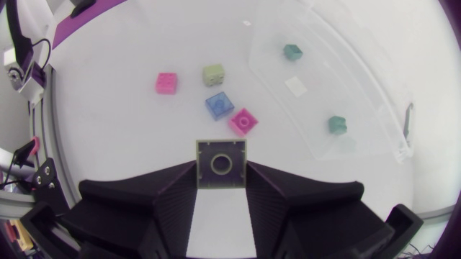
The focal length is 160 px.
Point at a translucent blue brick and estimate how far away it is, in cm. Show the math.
Position in the image: (220, 106)
Edge pixels: (214, 95), (225, 115)
Apparent size = sqrt((225 - 214)**2 + (115 - 95)**2) = 23 px
Real size ~ 3.4 cm
Distance = focal length * real size / apparent size = 160 * 3.4 / 23 = 23.7 cm
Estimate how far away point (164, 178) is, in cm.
6.2
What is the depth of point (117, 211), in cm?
3.7
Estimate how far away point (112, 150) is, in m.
0.21
